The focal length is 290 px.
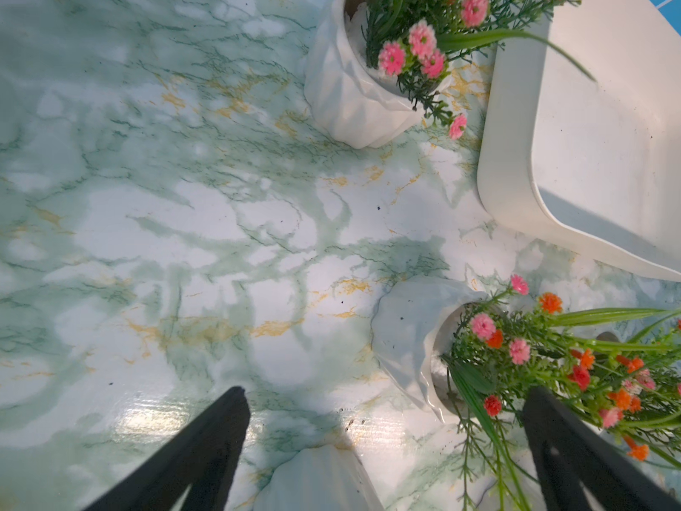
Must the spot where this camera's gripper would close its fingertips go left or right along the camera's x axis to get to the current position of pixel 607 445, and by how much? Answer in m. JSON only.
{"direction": "right", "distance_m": 0.050}

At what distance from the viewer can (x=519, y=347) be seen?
0.386 ft

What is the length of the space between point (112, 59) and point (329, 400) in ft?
0.871

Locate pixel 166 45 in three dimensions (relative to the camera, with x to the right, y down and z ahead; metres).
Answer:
(-0.114, -0.131, 0.202)

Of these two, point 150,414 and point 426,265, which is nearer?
point 150,414

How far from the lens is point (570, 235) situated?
234 millimetres

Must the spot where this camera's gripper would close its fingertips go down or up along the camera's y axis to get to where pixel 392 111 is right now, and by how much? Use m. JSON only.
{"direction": "up", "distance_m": 0.132}

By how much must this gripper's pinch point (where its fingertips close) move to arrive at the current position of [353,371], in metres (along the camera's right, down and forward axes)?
(-0.001, 0.045, 0.149)

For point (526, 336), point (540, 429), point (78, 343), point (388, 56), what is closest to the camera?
point (540, 429)

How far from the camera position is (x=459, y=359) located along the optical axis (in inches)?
6.52

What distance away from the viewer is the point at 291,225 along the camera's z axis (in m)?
0.228

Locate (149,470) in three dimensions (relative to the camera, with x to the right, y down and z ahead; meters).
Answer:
(-0.039, 0.042, 0.069)

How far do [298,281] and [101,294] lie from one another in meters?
0.117

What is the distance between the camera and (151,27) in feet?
0.654

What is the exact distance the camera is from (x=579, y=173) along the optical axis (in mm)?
324

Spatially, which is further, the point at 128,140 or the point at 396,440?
the point at 396,440

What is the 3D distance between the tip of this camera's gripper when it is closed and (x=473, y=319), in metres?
0.055

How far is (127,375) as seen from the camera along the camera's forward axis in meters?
0.203

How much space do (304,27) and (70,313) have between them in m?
0.241

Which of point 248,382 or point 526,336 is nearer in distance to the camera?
point 526,336

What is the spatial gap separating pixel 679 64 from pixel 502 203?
341mm

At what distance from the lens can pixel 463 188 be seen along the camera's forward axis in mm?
272

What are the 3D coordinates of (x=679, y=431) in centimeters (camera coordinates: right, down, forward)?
(23.9, 11.8, 17.5)

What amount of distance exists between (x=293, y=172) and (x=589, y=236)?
255 millimetres

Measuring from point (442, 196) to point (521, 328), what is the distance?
0.162m

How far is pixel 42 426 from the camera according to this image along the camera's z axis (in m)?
0.194

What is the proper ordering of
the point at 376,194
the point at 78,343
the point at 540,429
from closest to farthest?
the point at 540,429 < the point at 78,343 < the point at 376,194
